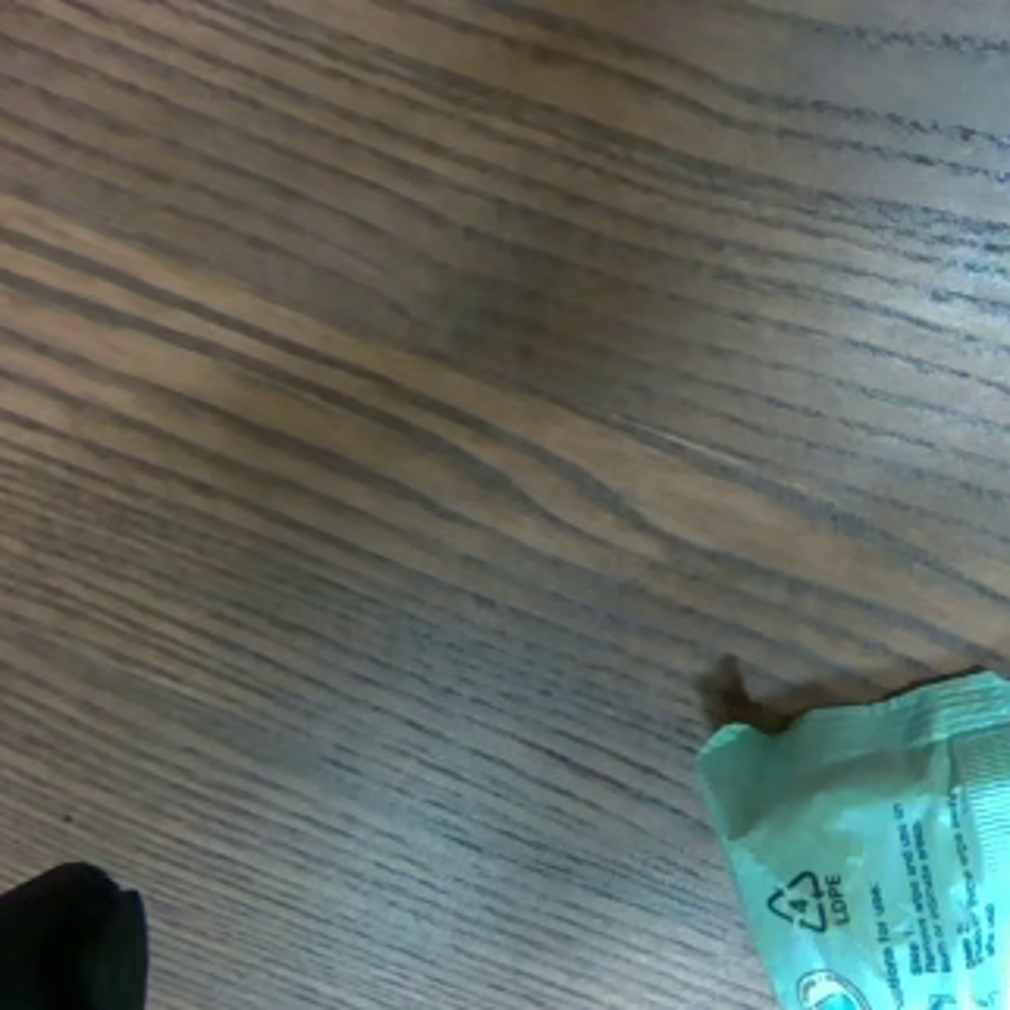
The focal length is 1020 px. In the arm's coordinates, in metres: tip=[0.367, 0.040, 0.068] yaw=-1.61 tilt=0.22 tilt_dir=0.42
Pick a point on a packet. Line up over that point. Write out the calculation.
Packet: pixel (958, 826)
Going straight down, the gripper lands at: (656, 653)
Error right in the image ≈ 0.046 m
Error up in the image ≈ -0.018 m
Image right, in the arm's axes = (cos(yaw), sin(yaw)) = (cos(-1.61), sin(-1.61)) = (-0.039, -0.999)
Image up, in the arm's axes = (-sin(yaw), cos(yaw)) = (0.999, -0.039)
Move = error right × image right + error up × image up = 0.046 × (-0.039, -0.999) + (-0.018) × (0.999, -0.039) = (-0.020, -0.045) m
Target = tip + move = (0.367, 0.040) + (-0.020, -0.045) = (0.347, -0.005) m
Length of the move = √((-0.020)² + (-0.045)²) = 0.049 m
Lined up already (within 0.02 m)? 0.049 ≥ 0.02, so no
